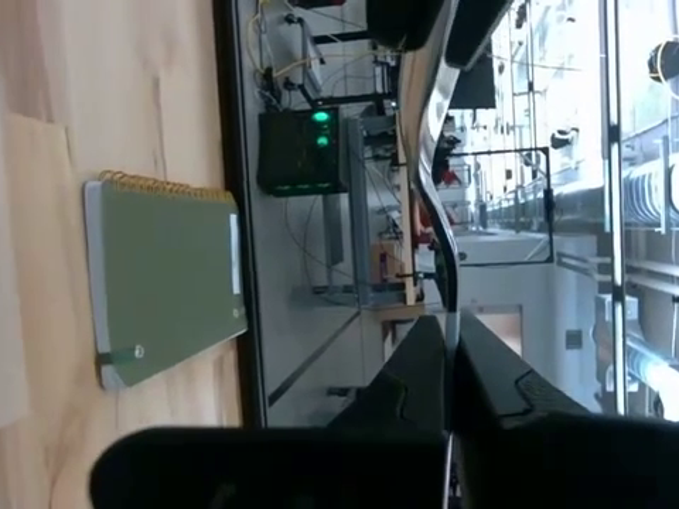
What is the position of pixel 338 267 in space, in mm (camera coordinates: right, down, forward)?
(7, 109, 3693)

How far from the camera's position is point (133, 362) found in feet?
0.998

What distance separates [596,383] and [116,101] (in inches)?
178.97

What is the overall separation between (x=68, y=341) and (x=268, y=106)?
3091 mm

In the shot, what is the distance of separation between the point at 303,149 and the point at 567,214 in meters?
2.687

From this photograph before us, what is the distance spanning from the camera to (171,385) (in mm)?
357

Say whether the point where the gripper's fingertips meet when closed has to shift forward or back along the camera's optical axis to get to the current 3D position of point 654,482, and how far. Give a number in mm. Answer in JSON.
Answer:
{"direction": "back", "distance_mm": 77}

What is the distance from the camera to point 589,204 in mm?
3974

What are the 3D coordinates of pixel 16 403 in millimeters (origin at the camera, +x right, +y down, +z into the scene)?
(-157, 73, 237)

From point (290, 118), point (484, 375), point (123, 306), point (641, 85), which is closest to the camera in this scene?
point (484, 375)

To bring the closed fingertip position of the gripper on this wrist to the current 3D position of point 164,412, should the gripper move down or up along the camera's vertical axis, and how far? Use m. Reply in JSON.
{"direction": "down", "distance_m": 0.097}

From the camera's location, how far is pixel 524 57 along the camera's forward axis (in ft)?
13.035

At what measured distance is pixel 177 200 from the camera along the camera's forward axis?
1.173 feet

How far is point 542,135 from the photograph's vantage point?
3941 millimetres

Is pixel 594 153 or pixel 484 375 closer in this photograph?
pixel 484 375

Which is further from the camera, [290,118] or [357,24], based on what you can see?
[357,24]

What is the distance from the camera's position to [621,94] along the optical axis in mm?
3654

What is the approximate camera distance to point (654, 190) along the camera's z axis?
3.303m

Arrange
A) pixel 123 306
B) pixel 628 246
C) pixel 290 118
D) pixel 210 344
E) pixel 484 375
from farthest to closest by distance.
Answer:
pixel 628 246
pixel 290 118
pixel 210 344
pixel 123 306
pixel 484 375

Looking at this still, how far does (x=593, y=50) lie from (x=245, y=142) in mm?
4449

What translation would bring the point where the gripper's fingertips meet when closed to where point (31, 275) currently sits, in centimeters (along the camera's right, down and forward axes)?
(-17.9, -0.8, 14.0)

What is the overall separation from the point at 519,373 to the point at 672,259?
4.404 meters

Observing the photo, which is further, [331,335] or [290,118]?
[331,335]

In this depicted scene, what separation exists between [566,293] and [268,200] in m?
2.792

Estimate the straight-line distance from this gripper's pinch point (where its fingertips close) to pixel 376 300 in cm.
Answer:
340.0

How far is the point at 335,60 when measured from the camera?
379.9cm

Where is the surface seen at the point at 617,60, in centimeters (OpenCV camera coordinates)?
(237.7, -167.0, 360.2)
